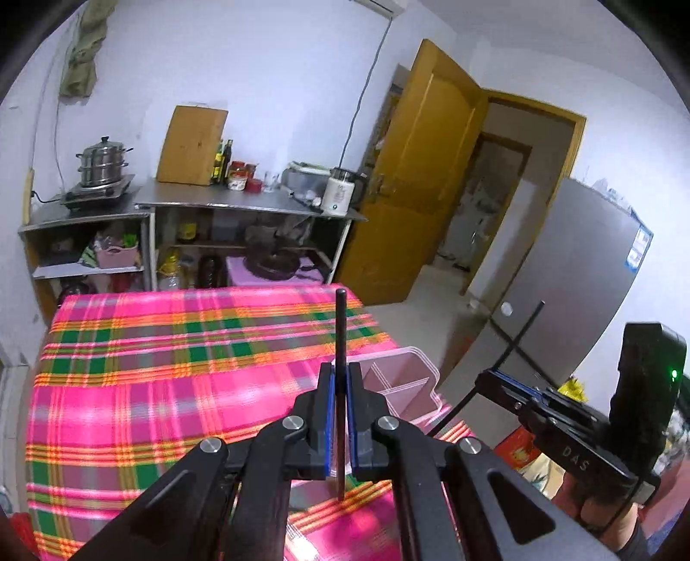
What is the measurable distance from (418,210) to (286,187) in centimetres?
91.8

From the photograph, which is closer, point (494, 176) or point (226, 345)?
point (226, 345)

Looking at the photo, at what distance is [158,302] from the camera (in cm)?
46.8

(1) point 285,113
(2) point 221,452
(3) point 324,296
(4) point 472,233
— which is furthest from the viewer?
(4) point 472,233

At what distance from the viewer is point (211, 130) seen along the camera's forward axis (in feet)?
3.510

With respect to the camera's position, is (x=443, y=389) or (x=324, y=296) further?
(x=443, y=389)

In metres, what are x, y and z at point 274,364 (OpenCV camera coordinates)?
(-0.118, 0.109, 0.449)

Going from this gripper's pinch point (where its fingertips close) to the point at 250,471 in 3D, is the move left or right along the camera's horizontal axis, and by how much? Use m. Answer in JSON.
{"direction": "left", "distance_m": 0.024}

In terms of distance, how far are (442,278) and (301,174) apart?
96.94 inches

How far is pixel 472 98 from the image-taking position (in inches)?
50.97

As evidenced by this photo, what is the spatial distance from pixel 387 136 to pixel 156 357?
1480 mm

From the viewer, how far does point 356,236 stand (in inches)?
63.05

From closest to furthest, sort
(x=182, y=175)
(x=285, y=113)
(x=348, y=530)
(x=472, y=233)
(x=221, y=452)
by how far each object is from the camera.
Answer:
(x=221, y=452) < (x=348, y=530) < (x=182, y=175) < (x=285, y=113) < (x=472, y=233)

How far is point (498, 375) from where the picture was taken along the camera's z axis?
16.6 cm

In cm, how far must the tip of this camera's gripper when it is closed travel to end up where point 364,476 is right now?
6.5

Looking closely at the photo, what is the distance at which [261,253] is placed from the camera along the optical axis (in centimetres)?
145.3

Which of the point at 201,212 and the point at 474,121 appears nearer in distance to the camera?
the point at 201,212

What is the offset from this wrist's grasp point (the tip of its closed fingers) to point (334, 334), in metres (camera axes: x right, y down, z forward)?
(-0.017, 0.036, 0.440)

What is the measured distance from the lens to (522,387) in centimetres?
15.5

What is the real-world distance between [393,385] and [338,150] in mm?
1630

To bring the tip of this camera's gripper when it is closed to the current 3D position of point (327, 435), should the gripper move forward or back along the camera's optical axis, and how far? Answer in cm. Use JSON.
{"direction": "back", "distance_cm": 5.4}

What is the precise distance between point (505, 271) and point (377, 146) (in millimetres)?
2098

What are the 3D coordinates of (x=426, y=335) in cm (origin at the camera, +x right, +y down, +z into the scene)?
(67.5, 27.1, 202.8)

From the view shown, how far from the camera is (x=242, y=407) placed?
35.7 cm

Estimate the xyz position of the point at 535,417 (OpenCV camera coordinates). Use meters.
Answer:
(0.117, 0.070, 0.117)

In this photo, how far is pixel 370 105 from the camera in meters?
1.431
